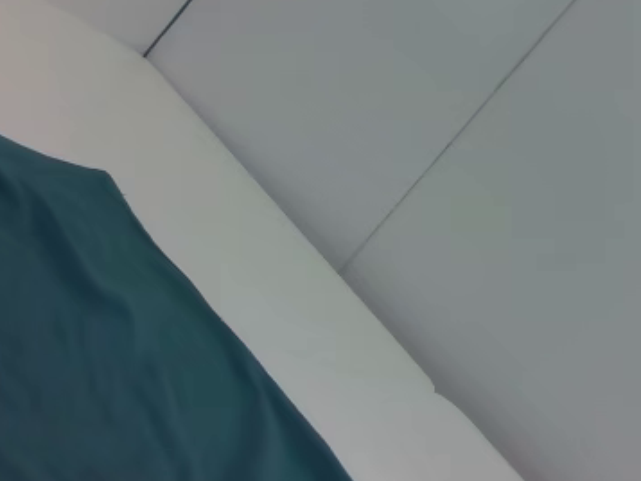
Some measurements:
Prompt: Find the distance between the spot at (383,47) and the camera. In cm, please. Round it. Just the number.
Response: 116

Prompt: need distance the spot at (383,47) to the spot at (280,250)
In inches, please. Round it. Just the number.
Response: 11

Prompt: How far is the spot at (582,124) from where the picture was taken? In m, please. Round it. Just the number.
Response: 1.04

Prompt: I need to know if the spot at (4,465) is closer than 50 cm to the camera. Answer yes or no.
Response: yes

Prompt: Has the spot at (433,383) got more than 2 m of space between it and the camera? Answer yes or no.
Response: no

